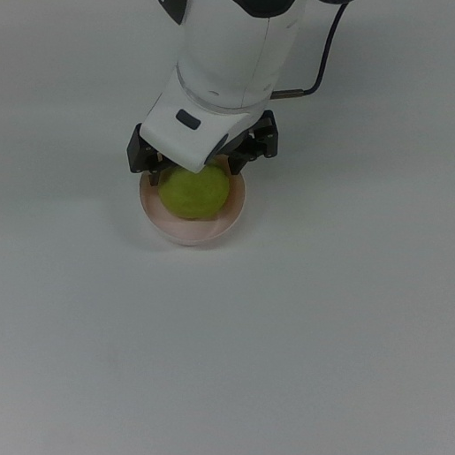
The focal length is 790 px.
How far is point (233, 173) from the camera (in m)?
0.867
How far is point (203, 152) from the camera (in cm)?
66.0
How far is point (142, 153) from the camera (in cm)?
77.7
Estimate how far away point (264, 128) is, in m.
0.787
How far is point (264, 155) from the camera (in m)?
0.828
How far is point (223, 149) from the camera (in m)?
0.740
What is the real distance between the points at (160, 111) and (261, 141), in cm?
17.1
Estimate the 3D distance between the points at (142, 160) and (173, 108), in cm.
13.2
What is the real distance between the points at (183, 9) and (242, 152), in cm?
22.3
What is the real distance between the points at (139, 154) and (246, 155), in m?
0.120
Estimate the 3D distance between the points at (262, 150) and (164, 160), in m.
0.104
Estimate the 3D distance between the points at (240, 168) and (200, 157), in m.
0.201
